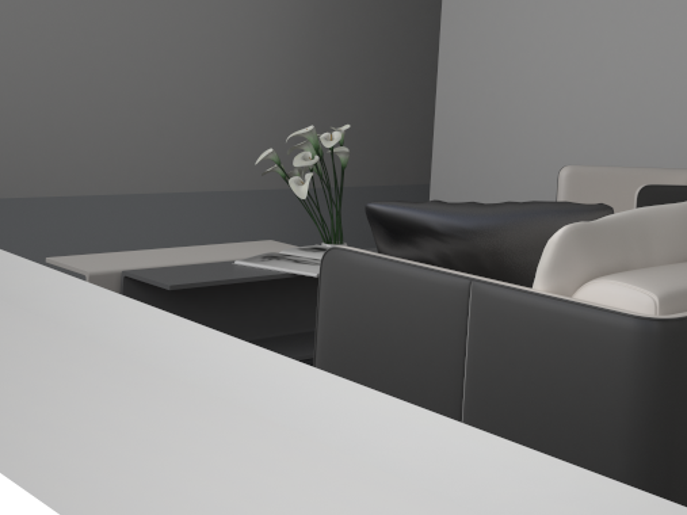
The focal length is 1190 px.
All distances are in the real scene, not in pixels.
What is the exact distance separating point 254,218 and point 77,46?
1.80 metres

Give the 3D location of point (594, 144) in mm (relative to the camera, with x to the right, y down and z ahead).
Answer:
(1578, -700, 7427)

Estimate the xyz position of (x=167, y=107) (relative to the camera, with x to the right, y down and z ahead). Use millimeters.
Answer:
(-1283, -1095, 8824)

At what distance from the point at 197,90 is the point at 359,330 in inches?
259

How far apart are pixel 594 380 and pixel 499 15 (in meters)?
6.16

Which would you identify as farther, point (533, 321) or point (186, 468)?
point (533, 321)

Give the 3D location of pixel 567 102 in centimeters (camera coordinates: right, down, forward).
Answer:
(144, -99, 757)

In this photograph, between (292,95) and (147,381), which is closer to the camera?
(147,381)

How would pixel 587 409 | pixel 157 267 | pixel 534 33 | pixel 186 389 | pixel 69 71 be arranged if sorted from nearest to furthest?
pixel 186 389, pixel 587 409, pixel 157 267, pixel 534 33, pixel 69 71

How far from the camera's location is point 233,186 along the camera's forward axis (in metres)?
9.30

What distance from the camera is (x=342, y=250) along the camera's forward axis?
2.67m

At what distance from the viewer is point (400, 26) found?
33.0ft

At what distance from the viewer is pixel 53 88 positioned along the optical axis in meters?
8.27

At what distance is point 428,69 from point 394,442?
9830mm

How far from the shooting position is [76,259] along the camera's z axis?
4329mm

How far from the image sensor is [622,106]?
7222 millimetres

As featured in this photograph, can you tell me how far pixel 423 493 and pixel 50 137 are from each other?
8.19m

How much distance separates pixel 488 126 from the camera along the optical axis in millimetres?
8150

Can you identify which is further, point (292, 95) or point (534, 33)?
point (292, 95)

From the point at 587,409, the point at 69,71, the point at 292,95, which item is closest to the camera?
the point at 587,409

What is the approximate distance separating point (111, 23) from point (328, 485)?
8337 millimetres

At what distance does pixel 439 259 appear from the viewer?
2.52m

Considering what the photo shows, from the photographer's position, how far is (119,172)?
8.69 metres
